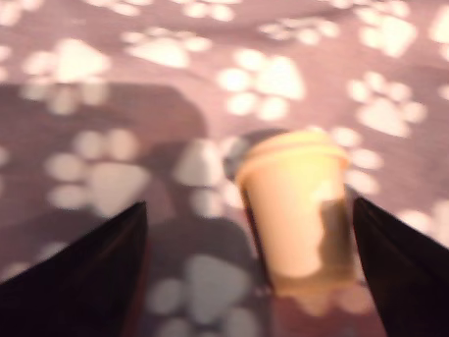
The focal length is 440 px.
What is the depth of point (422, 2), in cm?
22.0
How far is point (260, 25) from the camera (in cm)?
20.7
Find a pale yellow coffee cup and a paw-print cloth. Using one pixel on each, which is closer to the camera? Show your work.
Pale yellow coffee cup: at (289, 176), depth: about 13.0 cm
Paw-print cloth: at (113, 40), depth: about 18.1 cm
Comparison: 13.0 < 18.1
Closer: pale yellow coffee cup
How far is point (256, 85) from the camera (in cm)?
17.3
